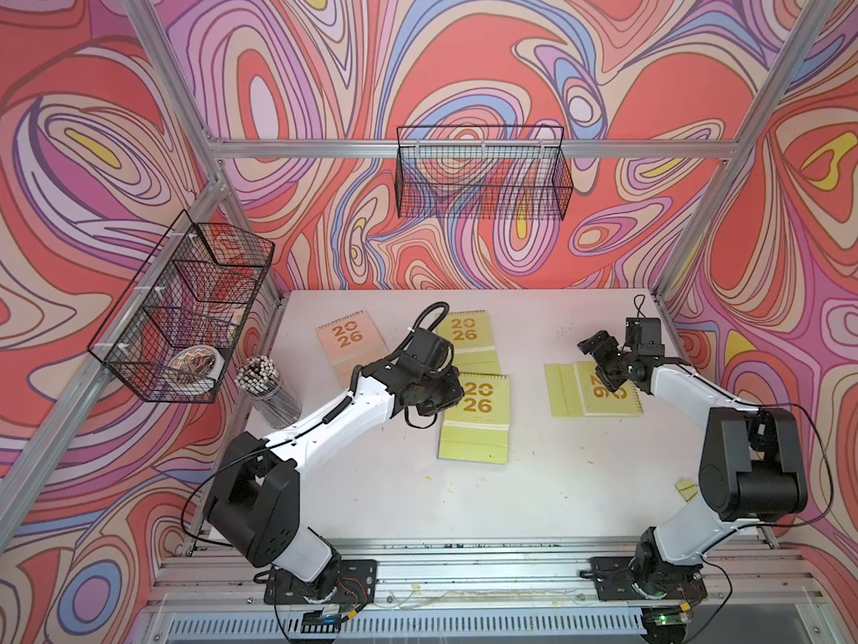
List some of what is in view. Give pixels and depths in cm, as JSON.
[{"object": "aluminium front rail", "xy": [429, 592], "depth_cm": 74.2}]
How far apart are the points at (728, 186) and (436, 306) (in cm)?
80.2
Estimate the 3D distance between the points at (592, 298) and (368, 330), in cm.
68.1
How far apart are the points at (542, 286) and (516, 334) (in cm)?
22.4
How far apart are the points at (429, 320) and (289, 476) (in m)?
0.754
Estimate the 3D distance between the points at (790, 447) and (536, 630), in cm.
51.5
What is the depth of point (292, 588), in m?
0.737
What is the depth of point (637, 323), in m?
0.764
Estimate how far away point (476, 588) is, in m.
0.747
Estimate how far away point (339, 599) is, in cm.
72.8
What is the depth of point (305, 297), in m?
1.253
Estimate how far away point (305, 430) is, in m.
0.483
